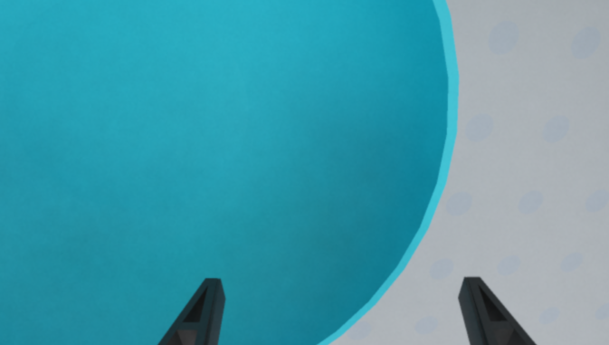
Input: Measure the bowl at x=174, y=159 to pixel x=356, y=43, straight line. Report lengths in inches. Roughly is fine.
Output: Straight line: 3 in.
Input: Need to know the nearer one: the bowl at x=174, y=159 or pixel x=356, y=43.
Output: It looks like pixel x=356, y=43 is nearer.
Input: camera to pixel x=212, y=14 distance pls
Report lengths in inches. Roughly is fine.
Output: 6 in from the camera.
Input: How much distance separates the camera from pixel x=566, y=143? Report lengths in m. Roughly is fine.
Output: Estimated at 0.20 m.
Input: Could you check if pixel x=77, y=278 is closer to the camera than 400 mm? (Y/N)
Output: Y
